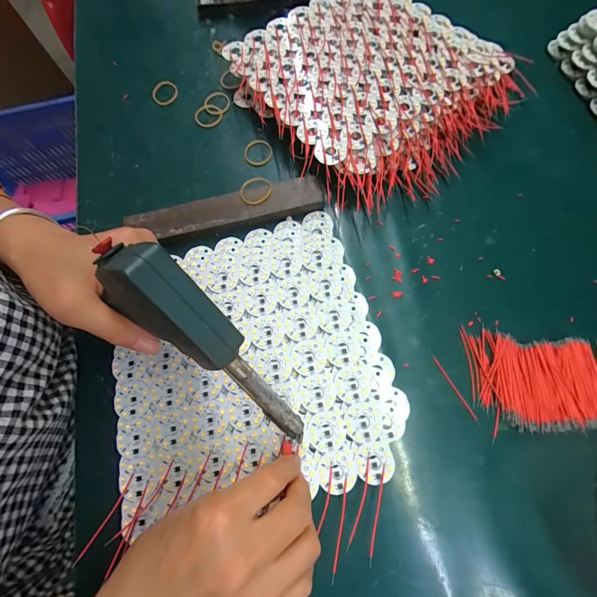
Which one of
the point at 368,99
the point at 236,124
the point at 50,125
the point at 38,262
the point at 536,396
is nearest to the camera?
the point at 38,262

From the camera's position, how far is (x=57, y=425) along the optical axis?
9.79 inches

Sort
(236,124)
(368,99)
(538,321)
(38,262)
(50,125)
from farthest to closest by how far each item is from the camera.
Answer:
(50,125) → (236,124) → (368,99) → (538,321) → (38,262)

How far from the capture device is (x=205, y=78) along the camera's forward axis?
398 mm

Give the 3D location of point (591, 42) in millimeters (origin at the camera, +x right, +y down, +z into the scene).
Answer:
(316, -276, 351)

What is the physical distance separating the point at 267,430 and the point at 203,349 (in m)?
0.117

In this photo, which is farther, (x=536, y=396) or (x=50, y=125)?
(x=50, y=125)

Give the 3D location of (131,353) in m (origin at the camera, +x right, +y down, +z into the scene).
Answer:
(-0.148, 0.049, 0.290)

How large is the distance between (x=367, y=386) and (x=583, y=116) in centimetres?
38.7

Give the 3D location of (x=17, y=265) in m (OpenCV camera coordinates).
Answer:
(-0.195, -0.023, 0.226)

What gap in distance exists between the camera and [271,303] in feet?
0.993

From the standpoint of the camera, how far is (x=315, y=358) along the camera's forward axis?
0.286m

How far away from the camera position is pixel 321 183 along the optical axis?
0.332 meters

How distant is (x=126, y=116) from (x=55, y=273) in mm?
271

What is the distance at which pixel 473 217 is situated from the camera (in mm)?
325

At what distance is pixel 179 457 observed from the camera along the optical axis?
264 mm

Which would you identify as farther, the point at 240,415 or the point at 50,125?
the point at 50,125

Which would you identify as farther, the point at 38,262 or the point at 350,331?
the point at 350,331

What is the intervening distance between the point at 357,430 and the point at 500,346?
145 mm

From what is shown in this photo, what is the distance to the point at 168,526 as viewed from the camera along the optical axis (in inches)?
7.21

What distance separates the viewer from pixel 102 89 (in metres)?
0.393

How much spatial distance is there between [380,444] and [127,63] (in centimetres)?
52.4
